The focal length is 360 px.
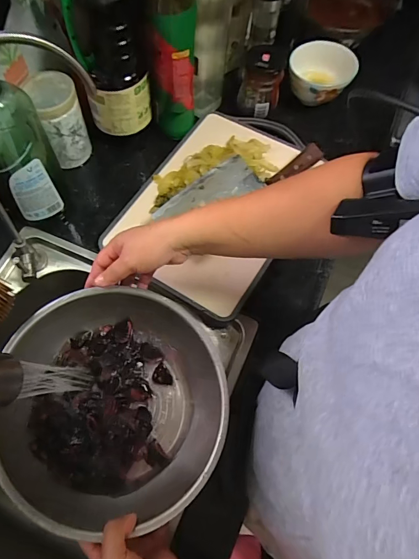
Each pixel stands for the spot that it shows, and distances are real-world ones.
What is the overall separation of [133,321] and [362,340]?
0.313m

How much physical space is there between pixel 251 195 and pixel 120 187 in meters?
0.316

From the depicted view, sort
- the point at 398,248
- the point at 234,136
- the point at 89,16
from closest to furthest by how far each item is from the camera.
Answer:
the point at 398,248
the point at 89,16
the point at 234,136

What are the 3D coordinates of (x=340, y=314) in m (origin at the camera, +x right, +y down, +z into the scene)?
(0.092, 0.027, 0.274)

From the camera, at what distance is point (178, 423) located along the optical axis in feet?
1.475

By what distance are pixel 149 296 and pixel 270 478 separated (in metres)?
0.238

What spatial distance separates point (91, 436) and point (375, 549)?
1.112ft

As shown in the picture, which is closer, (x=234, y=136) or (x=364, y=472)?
(x=364, y=472)

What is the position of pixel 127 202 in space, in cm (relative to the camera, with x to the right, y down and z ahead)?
(-13.7, -12.3, 59.3)

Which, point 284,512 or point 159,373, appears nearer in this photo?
point 284,512

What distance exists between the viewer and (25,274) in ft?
1.670

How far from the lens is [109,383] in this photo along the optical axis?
449mm

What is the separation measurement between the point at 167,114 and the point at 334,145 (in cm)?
29.9

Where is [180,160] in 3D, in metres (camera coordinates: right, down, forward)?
(-0.052, -0.195, 0.627)

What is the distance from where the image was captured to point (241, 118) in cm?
68.3

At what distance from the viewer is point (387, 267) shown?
0.237 m

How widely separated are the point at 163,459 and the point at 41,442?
5.93 inches

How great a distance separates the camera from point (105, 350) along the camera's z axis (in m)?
0.464

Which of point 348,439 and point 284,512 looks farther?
point 284,512

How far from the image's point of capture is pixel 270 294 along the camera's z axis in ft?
1.804

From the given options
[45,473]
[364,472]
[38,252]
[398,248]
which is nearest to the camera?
[364,472]

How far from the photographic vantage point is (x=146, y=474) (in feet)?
1.358

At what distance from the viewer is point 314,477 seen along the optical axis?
8.58 inches
